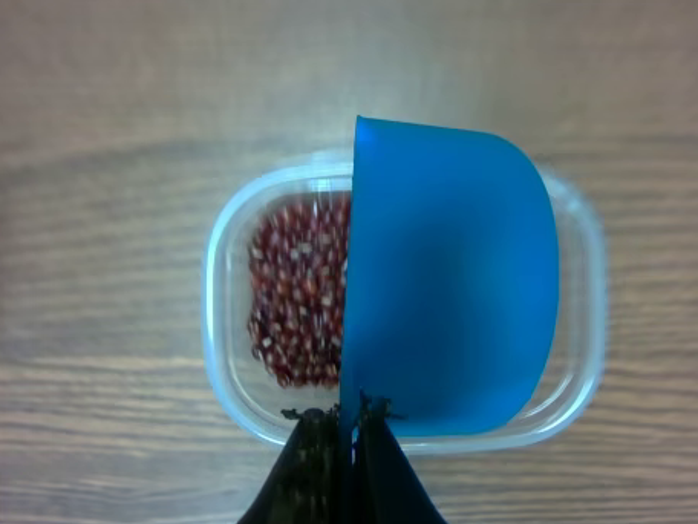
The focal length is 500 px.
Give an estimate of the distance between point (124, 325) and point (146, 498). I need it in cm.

9.6 cm

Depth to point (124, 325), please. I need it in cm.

26.9 cm

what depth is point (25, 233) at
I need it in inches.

10.5 in

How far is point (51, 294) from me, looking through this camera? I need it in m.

0.268 m

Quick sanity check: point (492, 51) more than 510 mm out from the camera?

No

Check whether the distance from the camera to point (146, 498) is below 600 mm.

Yes

